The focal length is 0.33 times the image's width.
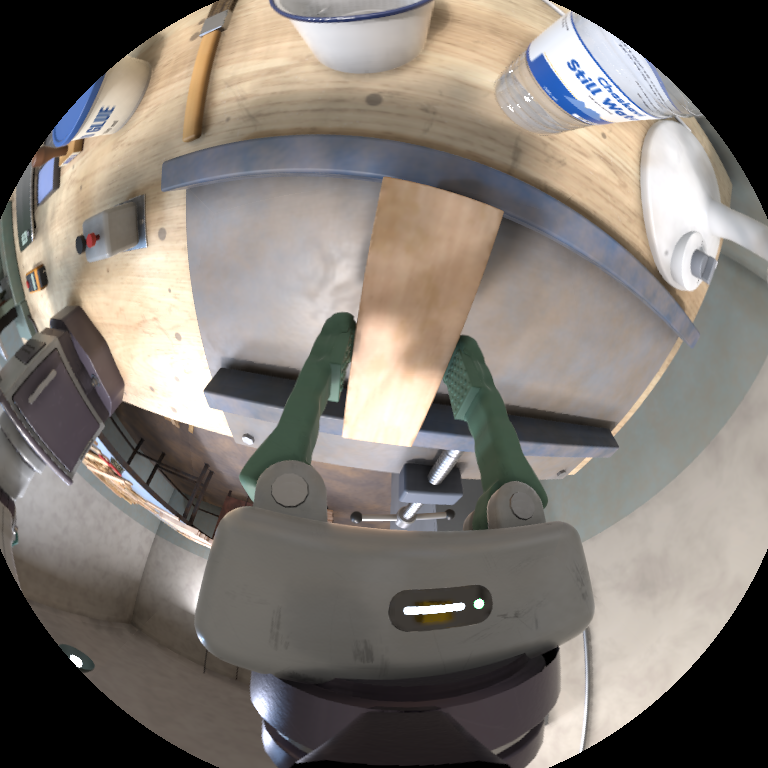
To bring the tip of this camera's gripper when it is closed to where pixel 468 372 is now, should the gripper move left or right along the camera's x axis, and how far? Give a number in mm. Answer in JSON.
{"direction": "right", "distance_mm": 28}

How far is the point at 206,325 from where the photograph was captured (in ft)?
0.636

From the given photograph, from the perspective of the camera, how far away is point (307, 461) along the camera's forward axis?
0.238ft

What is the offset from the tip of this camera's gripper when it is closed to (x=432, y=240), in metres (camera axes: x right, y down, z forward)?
(0.010, -0.039, -0.044)

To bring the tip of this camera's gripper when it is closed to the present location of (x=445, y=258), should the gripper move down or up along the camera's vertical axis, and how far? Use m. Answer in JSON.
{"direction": "up", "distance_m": 0.034}

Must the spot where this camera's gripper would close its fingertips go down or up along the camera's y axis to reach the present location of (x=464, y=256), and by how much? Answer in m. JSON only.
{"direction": "up", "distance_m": 0.035}

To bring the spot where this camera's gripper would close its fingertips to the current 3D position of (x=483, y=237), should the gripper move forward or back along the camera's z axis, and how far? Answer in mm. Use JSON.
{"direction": "back", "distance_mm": 47}

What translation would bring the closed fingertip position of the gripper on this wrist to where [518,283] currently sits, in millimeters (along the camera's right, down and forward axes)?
(93, -57, 29)

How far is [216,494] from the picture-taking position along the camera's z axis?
2941 millimetres

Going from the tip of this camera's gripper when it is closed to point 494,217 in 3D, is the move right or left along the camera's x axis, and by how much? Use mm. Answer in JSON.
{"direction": "right", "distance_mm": 36}

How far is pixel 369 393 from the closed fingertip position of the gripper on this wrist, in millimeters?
33

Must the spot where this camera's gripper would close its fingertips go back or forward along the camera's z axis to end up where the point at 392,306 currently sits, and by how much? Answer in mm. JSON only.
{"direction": "back", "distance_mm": 23}

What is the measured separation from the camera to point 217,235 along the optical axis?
142 mm

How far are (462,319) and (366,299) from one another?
0.151 feet

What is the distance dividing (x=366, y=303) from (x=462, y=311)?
45 mm

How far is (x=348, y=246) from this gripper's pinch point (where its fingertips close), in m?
0.085

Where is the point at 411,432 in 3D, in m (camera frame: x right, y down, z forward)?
(0.019, 0.033, 0.168)

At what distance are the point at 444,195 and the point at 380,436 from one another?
0.484 ft

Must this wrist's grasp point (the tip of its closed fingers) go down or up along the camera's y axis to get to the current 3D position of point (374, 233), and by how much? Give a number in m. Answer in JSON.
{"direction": "up", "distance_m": 0.042}

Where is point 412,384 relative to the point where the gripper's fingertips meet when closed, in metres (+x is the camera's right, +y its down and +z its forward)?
(0.006, 0.020, 0.007)
